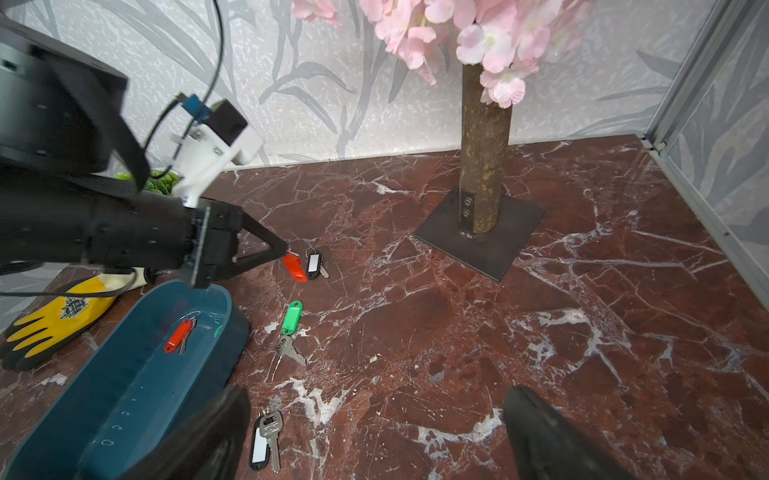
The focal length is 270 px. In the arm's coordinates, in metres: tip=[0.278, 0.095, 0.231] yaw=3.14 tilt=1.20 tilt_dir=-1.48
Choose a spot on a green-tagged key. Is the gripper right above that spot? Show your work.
Green-tagged key: at (294, 309)
Spot straight below the gripper: (429, 460)
Offset right in the image ≈ -0.173 m
Offset up in the image ≈ 0.167 m
Image right, in the arm's axes = (cos(yaw), sin(yaw)) = (cos(3.14), sin(3.14)) = (-1.000, 0.002)
Image up, in the arm's axes = (-sin(yaw), cos(yaw)) = (-0.002, -1.000)
Move = offset right * image right + offset up * image up = -0.173 * (-1.000, 0.002) + 0.167 * (-0.002, -1.000) = (0.173, -0.167) m
Goal = tip + move = (0.278, 0.095) + (0.173, -0.167) = (0.451, -0.072) m
Distance to move = sqrt(0.173^2 + (-0.167)^2) = 0.240 m
Lined up (within 0.02 m)? 0.240 >= 0.02, so no
